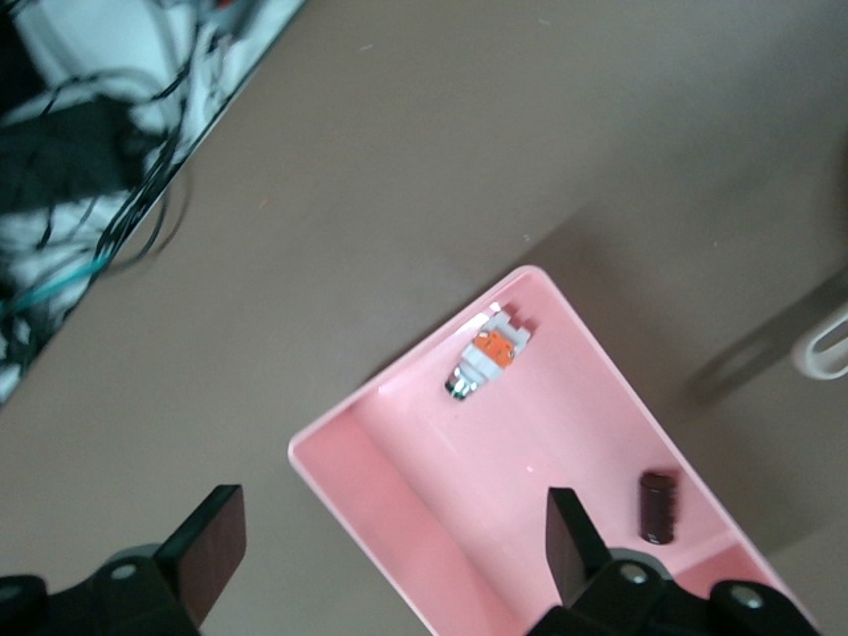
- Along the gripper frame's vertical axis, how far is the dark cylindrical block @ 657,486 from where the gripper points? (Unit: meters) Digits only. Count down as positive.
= 0.098
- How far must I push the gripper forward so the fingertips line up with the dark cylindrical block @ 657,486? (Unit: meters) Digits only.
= 0.259
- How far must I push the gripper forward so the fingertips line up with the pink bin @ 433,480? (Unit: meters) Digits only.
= 0.315
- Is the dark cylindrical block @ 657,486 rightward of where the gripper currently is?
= yes
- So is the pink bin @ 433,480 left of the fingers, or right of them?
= right
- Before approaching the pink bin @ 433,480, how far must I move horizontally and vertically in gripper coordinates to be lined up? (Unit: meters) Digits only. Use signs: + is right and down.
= (0.015, 0.115)
